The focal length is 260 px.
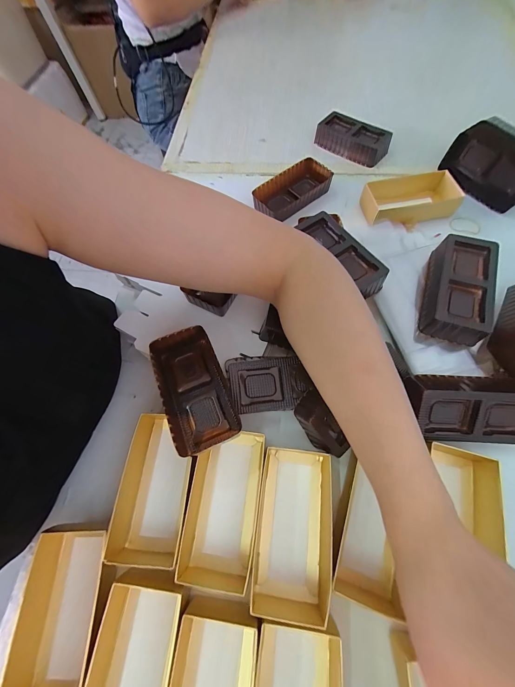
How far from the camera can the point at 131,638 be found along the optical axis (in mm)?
235

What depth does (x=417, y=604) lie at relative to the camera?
137mm

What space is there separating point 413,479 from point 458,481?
13.5 cm

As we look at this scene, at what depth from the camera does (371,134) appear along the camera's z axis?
0.400 m

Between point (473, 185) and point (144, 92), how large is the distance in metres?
0.908

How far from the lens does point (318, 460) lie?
0.819ft

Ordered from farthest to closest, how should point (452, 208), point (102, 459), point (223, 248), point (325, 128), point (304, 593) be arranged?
point (325, 128)
point (452, 208)
point (102, 459)
point (304, 593)
point (223, 248)

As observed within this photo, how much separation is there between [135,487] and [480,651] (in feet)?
0.850

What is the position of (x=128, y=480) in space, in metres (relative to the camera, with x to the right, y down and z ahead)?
(-0.128, 0.135, 0.257)

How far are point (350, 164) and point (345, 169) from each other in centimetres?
1.1

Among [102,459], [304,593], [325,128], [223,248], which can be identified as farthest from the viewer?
[325,128]

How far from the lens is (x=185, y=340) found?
275 mm

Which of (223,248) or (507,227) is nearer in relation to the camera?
(223,248)

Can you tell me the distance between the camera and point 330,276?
0.680 feet

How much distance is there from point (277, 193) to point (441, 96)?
56.9cm

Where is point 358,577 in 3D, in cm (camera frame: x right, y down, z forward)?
(8.6, 19.8, 22.0)

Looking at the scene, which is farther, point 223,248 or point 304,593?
point 304,593

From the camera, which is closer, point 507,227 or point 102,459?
point 102,459

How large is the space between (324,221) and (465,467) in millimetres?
288

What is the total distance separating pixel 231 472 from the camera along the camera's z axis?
0.253 metres

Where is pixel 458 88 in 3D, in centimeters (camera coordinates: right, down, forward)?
(44.1, -56.1, 57.2)

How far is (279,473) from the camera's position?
25.4cm

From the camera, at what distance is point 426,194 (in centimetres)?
37.7
